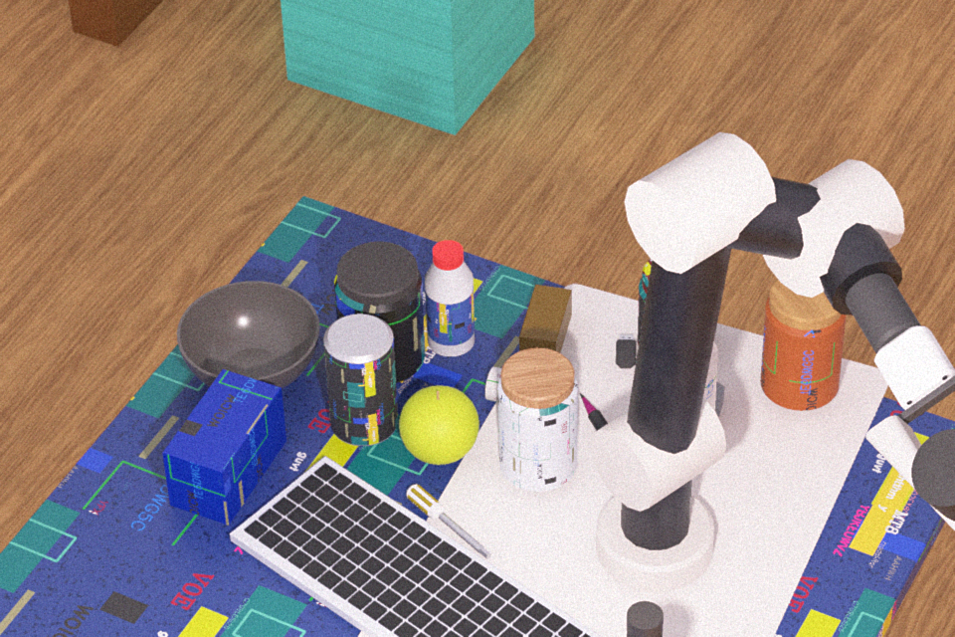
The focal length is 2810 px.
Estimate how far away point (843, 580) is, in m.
2.597
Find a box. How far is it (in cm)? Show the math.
Location: (225, 447)
Opposite edges: (181, 509), (267, 383)
Apparent size = sqrt((267 - 181)^2 + (509 - 383)^2) = 153 px
Physical size ≈ 14.4 cm
Distance = focal length * physical size / apparent size = 2810 * 14.4 / 153 = 264.5 cm
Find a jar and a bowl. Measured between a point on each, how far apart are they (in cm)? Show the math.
Jar: at (801, 349), depth ≈ 268.5 cm
Bowl: at (249, 332), depth ≈ 283.2 cm
Difference across the image ≈ 53.9 cm
Depth difference = 283.2 - 268.5 = 14.7 cm
Straight-line distance = sqrt(difference across the image^2 + depth difference^2) = sqrt(53.9^2 + 14.7^2) = 55.9 cm
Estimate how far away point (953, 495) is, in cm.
205.5
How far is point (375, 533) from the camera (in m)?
2.627
